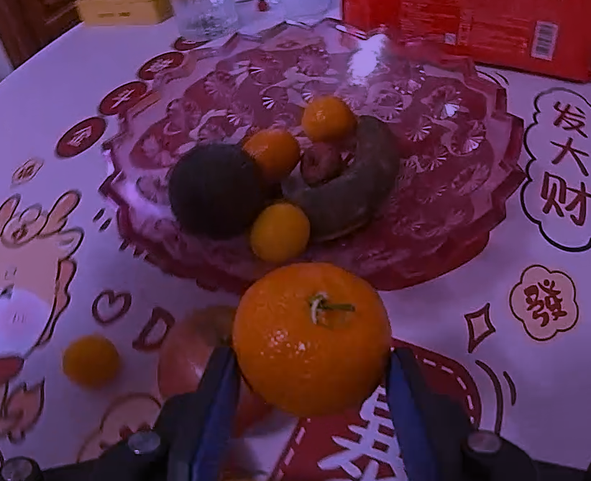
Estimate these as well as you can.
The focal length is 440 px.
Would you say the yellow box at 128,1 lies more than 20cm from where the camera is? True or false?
True
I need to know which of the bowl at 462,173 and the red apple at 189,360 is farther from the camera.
The bowl
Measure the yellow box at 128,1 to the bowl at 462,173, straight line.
54.9cm
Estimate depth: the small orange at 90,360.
23.1cm
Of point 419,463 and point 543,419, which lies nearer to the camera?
Point 419,463
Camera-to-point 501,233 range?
28.4cm
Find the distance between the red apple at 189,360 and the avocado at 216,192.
9.1cm
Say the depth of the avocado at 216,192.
23.6cm
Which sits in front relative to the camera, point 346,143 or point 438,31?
Point 346,143
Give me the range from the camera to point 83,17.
60.2cm
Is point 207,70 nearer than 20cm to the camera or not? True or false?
False
